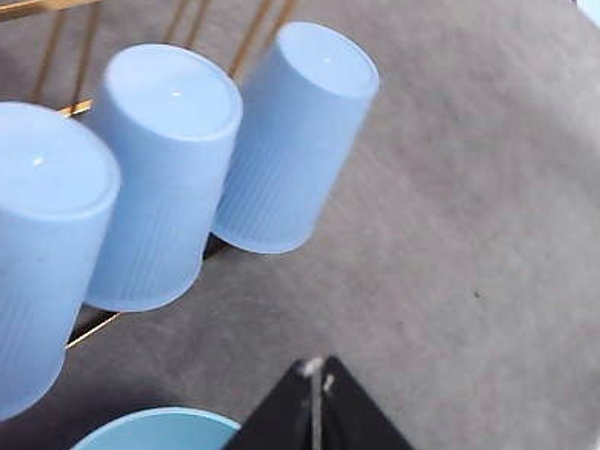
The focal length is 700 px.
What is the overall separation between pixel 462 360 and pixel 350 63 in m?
0.226

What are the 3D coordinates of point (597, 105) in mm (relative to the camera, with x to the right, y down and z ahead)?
(325, -131, 755)

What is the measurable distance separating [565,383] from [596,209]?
20.8cm

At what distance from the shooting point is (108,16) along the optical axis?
0.512 m

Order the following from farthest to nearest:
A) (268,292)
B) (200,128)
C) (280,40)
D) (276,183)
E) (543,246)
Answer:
1. (543,246)
2. (268,292)
3. (276,183)
4. (280,40)
5. (200,128)

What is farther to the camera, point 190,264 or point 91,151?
point 190,264

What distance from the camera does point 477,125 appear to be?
0.636 m

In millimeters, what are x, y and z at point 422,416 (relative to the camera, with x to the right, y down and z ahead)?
(75, 119, 431)

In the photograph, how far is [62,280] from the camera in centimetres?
25.3

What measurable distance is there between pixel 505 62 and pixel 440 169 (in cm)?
21.5

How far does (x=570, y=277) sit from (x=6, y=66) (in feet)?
1.468

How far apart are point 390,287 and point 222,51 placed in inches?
8.97

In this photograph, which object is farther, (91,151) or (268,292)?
(268,292)

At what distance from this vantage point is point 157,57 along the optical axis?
0.295m

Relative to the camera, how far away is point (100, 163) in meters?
0.256

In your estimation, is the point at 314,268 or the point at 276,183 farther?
the point at 314,268

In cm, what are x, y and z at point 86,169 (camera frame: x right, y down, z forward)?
(-7.6, -2.0, 25.0)

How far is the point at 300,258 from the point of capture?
1.510ft

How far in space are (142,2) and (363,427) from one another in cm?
50.2

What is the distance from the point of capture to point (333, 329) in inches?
17.30

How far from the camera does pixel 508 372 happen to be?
0.482 m

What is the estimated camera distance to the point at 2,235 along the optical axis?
0.229 m

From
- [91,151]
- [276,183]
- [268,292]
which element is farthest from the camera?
[268,292]
